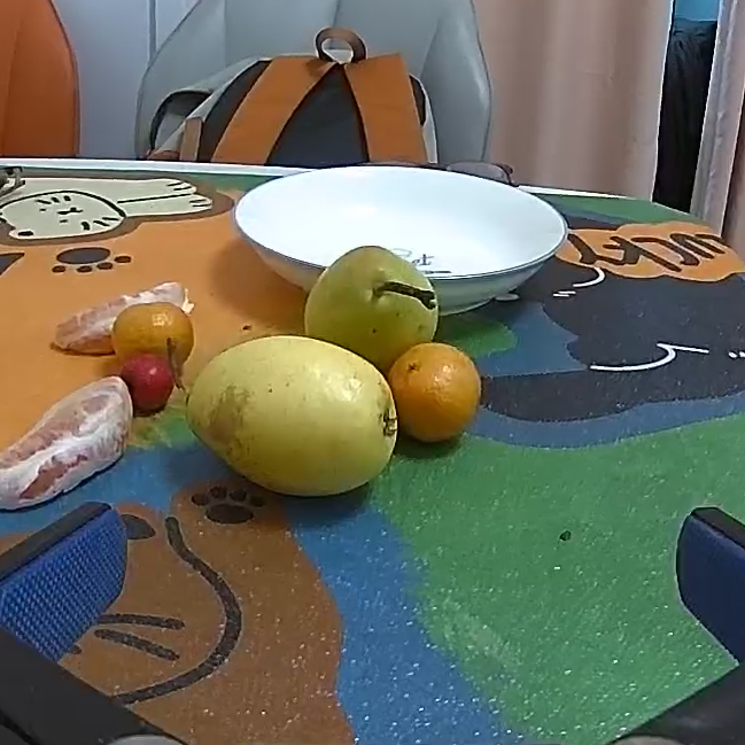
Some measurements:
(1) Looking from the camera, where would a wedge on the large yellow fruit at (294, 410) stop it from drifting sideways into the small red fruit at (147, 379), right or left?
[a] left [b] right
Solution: a
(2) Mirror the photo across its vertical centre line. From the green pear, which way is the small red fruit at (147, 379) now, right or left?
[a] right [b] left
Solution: a
